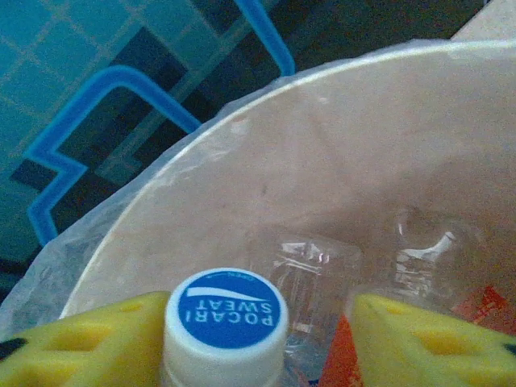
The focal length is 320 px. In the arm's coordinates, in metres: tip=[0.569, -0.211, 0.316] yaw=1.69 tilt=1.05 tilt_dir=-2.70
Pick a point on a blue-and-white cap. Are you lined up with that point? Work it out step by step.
Blue-and-white cap: pixel (226, 313)
Going straight down, the gripper lands at: (262, 308)
Error right in the image ≈ 0.004 m
Error up in the image ≈ -0.005 m
Image right, in the arm's axes = (cos(yaw), sin(yaw)) = (cos(1.69), sin(1.69)) = (-0.119, 0.993)
Image up, in the arm's axes = (-sin(yaw), cos(yaw)) = (-0.993, -0.119)
Move = error right × image right + error up × image up = 0.004 × (-0.119, 0.993) + (-0.005) × (-0.993, -0.119) = (0.004, 0.005) m
Goal = tip + move = (0.569, -0.211) + (0.004, 0.005) = (0.573, -0.206) m
Distance to move = √(0.004² + 0.005²) = 0.006 m
Lined up (within 0.02 m)? 0.006 < 0.02, so yes
